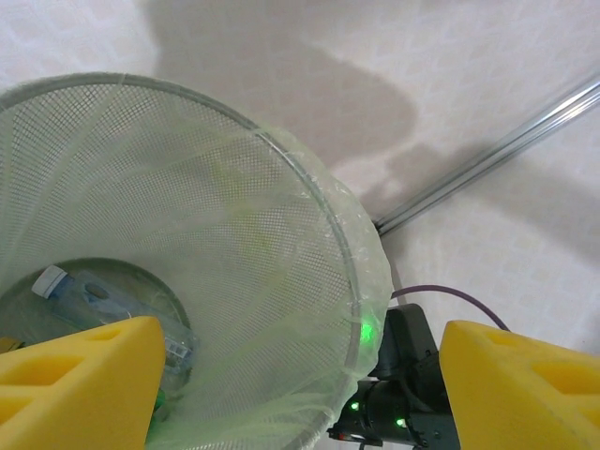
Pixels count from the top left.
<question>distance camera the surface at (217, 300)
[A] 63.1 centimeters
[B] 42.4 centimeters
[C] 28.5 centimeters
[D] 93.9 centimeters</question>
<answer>[B] 42.4 centimeters</answer>
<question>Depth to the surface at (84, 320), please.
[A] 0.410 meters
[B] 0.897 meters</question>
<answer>[A] 0.410 meters</answer>
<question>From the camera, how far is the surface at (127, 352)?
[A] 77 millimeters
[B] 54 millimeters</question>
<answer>[A] 77 millimeters</answer>
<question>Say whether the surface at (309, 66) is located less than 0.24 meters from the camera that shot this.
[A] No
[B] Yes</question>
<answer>[A] No</answer>
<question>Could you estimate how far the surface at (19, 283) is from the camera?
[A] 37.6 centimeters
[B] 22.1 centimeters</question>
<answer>[A] 37.6 centimeters</answer>
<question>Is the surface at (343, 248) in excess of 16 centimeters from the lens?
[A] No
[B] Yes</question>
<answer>[B] Yes</answer>
